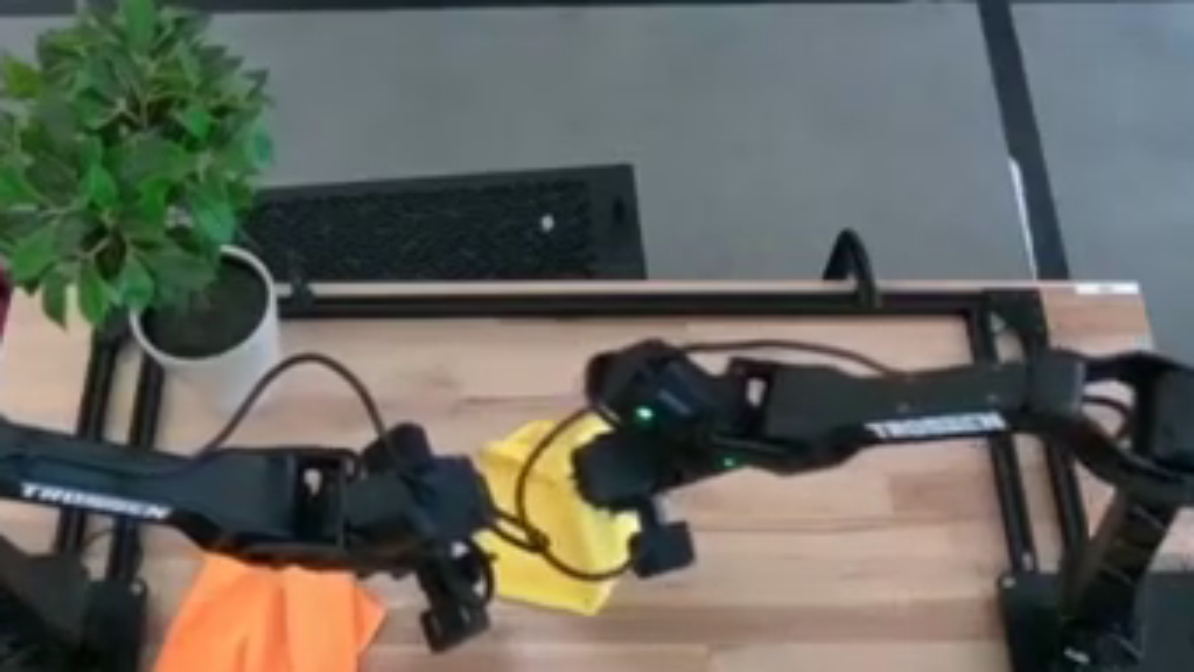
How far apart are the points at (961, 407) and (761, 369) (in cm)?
16.4
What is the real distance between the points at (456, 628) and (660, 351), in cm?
26.2
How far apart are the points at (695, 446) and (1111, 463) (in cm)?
29.8
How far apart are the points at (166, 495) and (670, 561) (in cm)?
41.2
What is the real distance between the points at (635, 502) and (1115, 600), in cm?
38.7
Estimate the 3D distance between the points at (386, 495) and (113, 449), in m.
0.177
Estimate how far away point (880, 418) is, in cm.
76.1
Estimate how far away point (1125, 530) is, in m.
0.793
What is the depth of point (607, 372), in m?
0.939
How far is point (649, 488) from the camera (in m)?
0.908
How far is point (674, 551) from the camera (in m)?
0.941
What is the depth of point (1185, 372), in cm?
69.9
